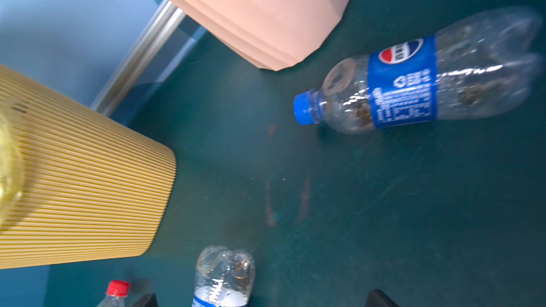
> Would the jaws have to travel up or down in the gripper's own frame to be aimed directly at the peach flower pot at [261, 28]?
up
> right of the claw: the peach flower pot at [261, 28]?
Yes.
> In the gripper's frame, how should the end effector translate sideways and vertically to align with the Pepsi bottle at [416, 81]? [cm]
11 right / 7 up
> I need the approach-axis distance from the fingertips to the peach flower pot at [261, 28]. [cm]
20
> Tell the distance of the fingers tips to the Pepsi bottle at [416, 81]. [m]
0.17
